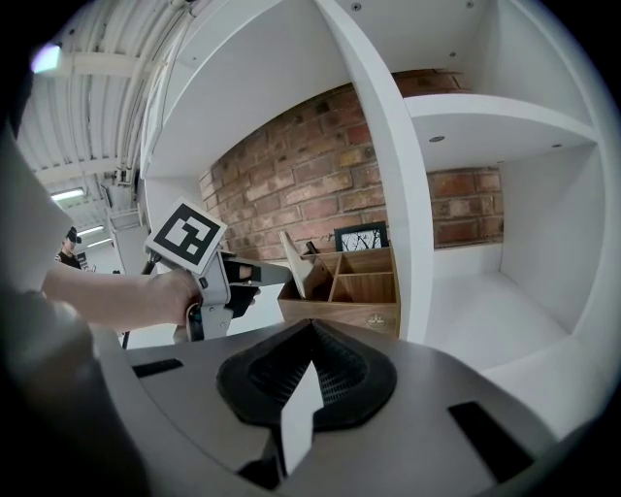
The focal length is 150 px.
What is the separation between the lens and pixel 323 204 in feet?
1.368

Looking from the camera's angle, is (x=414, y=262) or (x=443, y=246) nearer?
(x=414, y=262)

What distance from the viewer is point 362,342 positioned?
7.1 centimetres

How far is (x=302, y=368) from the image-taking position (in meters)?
0.089

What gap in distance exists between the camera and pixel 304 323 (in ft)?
0.321

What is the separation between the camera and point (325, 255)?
0.305 meters

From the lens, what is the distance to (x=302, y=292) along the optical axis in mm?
237

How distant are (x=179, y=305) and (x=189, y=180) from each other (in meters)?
0.654

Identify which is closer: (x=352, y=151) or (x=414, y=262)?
(x=414, y=262)

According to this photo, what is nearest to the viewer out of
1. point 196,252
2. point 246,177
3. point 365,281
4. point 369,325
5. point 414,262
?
point 414,262

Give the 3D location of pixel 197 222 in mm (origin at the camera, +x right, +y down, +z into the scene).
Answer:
(-117, -26, 128)

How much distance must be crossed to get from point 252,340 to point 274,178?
494 mm

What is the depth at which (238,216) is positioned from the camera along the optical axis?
58.5cm

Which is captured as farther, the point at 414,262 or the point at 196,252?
the point at 196,252

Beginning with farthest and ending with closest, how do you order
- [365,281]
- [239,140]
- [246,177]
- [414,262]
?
1. [246,177]
2. [239,140]
3. [365,281]
4. [414,262]

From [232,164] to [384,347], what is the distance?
2.345 feet

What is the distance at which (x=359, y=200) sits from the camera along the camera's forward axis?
372 mm

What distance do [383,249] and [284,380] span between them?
0.243 metres

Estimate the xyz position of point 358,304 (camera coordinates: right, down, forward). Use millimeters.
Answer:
(63, 76, 186)

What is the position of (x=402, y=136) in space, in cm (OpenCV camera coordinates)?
(5.5, -6.7, 6.7)

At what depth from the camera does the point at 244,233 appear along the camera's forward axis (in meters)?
0.595

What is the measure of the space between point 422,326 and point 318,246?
0.380 m

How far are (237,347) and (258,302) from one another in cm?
36.6
